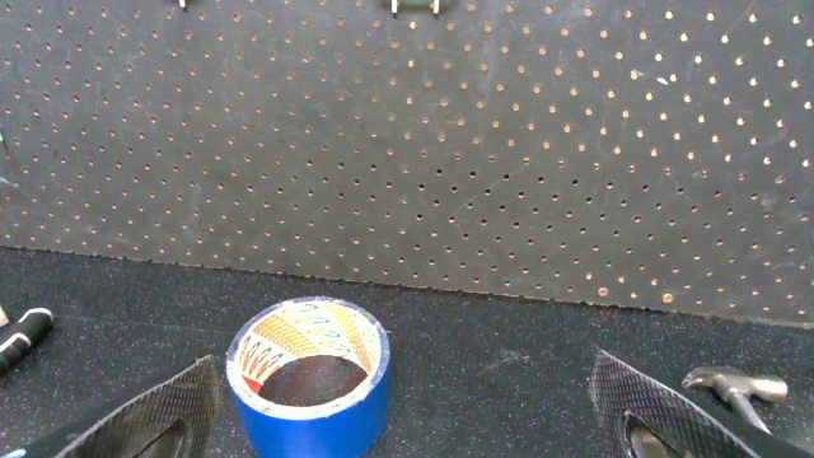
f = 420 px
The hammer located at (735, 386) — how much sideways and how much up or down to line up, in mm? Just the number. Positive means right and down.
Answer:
(207, 135)
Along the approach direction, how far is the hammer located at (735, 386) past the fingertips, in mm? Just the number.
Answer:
115
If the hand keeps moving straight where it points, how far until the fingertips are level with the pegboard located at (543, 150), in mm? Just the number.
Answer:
223
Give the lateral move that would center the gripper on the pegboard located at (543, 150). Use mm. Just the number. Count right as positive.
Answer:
96
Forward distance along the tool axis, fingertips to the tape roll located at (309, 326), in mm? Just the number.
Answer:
141
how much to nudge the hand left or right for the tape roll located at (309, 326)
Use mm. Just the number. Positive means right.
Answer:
-66
